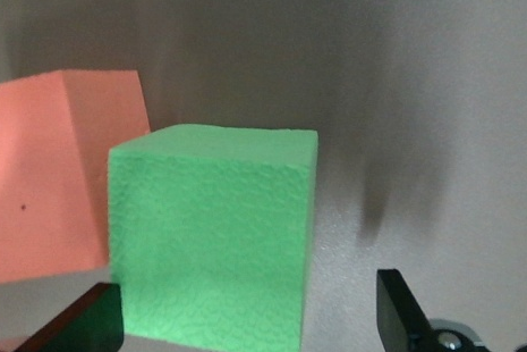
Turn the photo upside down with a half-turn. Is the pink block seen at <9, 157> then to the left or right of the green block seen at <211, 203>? right
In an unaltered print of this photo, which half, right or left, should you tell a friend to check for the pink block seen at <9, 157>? left
